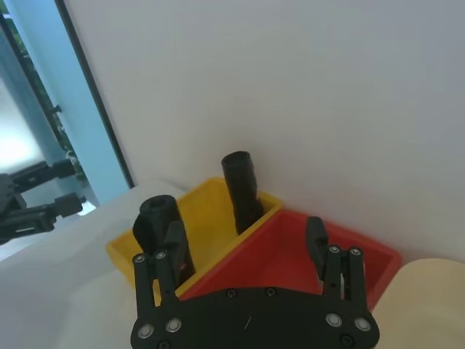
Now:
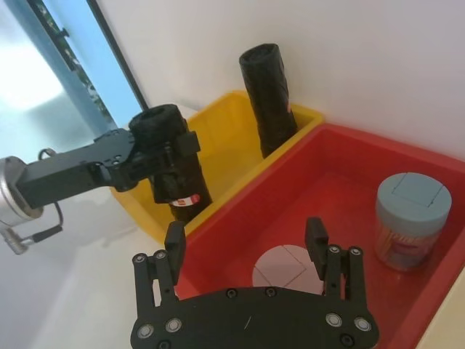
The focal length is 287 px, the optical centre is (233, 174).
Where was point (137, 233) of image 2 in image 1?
[127, 298]
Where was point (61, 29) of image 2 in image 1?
[55, 106]
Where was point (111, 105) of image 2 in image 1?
[92, 174]
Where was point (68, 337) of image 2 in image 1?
out of view
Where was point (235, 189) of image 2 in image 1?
[216, 260]
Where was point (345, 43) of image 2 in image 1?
[295, 157]
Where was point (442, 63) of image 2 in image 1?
[354, 177]
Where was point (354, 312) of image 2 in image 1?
on the gripper
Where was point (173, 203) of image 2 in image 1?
hidden
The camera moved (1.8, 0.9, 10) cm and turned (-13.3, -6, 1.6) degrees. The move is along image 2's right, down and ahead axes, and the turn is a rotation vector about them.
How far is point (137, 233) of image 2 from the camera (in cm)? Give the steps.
In image 1: (127, 298)
Lens distortion: small
Without the rotation = (127, 298) rotated by (13.3, 6, -1.6) degrees = (168, 225)
Parallax in x = 168 − 137 = 31 px
Pixels from centre = 168 − 233 = -65 px
Depth = (focal length × move right − pixels from centre × move ahead) ÷ parallax = (287 × 1.8 − (-65) × 10) ÷ 31 = (516.6 − (-650)) ÷ 31 = 1166.6 ÷ 31 = 37.6 cm
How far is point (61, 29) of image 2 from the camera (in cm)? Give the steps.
In image 1: (55, 106)
Lens distortion: small
Without the rotation = (55, 106) rotated by (13.3, 6, -1.6) degrees = (79, 42)
Parallax in x = 79 − 61 = 18 px
Pixels from centre = 79 − 233 = -154 px
Depth = (focal length × move right − pixels from centre × move ahead) ÷ parallax = (287 × 1.8 − (-154) × 10) ÷ 18 = (516.6 − (-1540)) ÷ 18 = 2056.6 ÷ 18 = 114.3 cm
